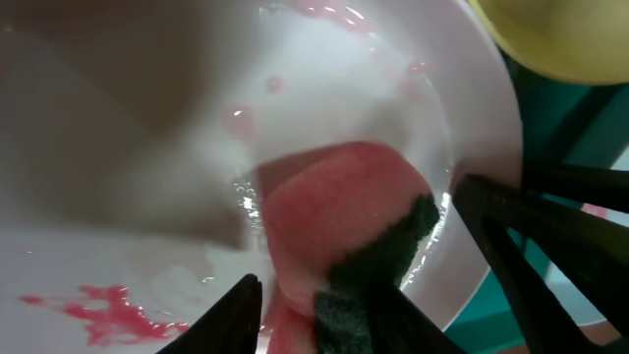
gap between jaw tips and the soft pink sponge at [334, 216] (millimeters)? 25
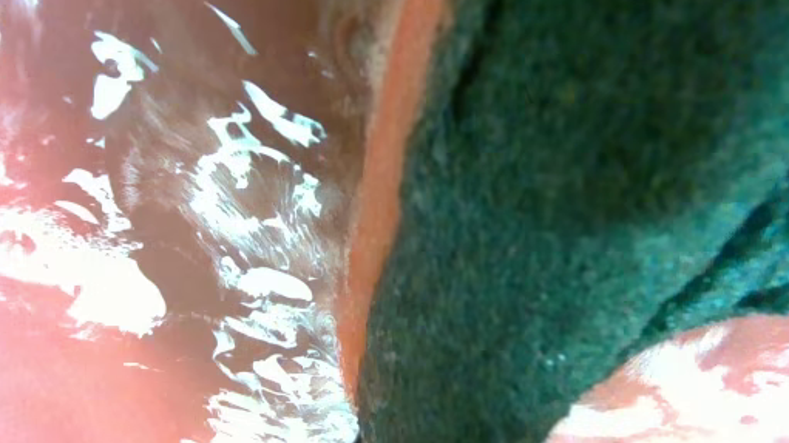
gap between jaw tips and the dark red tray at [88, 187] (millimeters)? 68
